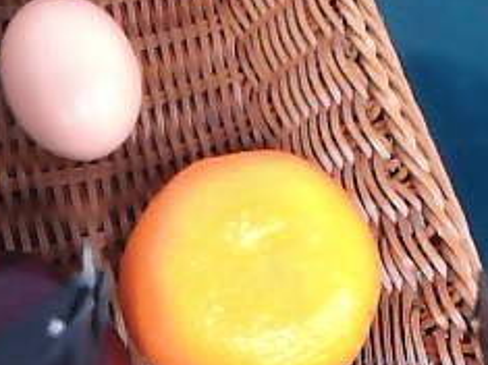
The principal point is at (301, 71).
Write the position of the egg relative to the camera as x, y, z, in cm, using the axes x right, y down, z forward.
(-7.2, -0.1, 29.5)
